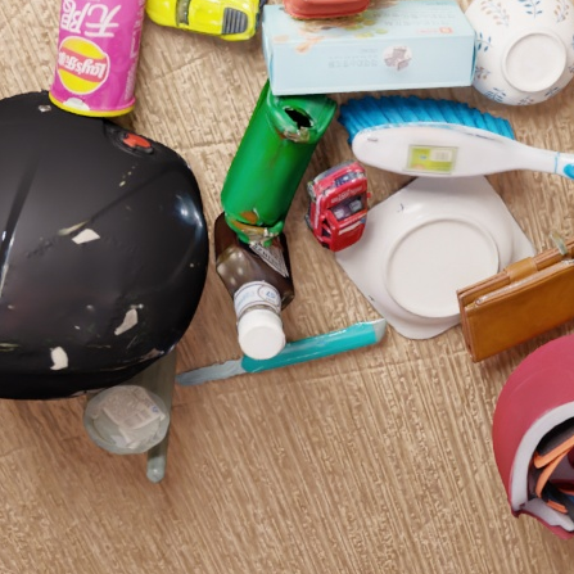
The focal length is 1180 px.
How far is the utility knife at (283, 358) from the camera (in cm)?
116.6
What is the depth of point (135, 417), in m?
1.08
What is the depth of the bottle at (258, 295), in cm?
101.9
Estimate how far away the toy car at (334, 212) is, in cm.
105.0
